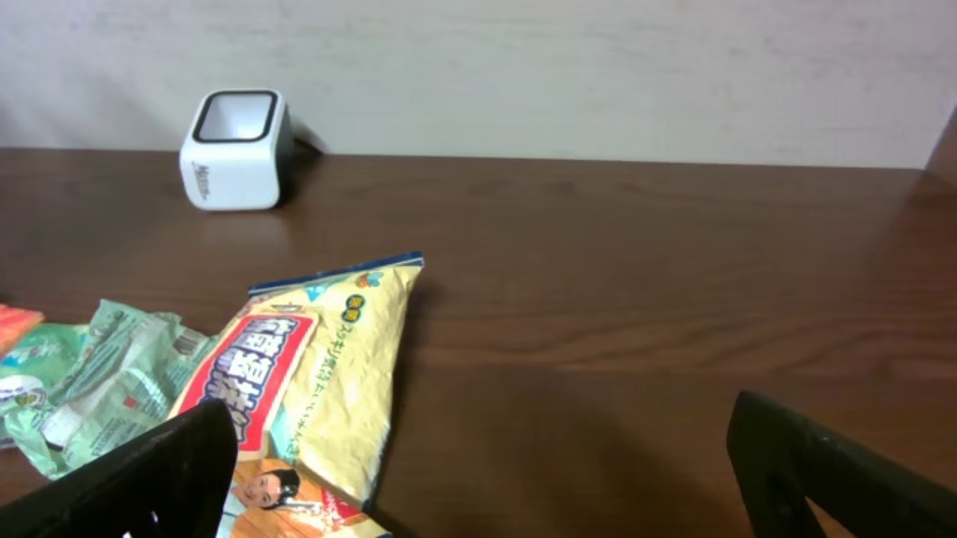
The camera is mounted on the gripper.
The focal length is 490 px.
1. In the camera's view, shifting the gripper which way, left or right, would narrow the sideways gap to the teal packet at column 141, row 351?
Left.
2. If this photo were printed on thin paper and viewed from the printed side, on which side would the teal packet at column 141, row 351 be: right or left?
Left.
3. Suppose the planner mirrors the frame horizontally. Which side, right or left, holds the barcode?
Right.
